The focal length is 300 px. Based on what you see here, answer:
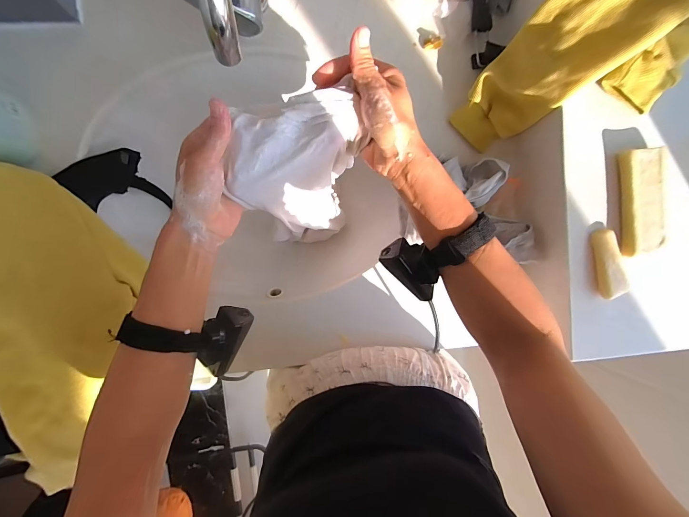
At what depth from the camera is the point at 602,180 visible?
0.377 metres

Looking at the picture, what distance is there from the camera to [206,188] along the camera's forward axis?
0.844 feet

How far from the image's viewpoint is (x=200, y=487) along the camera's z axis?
4.097ft

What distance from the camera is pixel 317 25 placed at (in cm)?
42.8

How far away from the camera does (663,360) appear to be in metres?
0.971

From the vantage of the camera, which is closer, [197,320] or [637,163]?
[197,320]

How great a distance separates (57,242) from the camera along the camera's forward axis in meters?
0.333

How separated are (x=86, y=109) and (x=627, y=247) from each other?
72.1cm

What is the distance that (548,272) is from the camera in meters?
0.409

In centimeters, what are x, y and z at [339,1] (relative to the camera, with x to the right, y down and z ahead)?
(-0.7, -36.6, 43.1)

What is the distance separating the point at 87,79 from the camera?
401 millimetres

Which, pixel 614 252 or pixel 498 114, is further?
pixel 498 114

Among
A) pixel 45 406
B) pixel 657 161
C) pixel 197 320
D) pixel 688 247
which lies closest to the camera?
pixel 197 320

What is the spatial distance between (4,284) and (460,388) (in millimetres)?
528

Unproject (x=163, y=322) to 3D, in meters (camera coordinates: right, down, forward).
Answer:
(-0.158, 0.056, 0.265)

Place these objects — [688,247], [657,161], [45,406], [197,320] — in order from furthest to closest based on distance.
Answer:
[688,247]
[657,161]
[45,406]
[197,320]

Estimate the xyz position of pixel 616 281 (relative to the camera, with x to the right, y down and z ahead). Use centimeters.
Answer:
(33.2, 2.8, 37.1)

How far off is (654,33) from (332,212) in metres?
0.413

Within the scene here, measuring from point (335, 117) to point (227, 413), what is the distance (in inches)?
52.59

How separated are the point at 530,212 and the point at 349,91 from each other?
1.021 feet

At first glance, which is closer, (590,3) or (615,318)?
(590,3)

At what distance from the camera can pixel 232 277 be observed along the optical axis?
1.616 feet

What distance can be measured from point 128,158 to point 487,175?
1.721ft
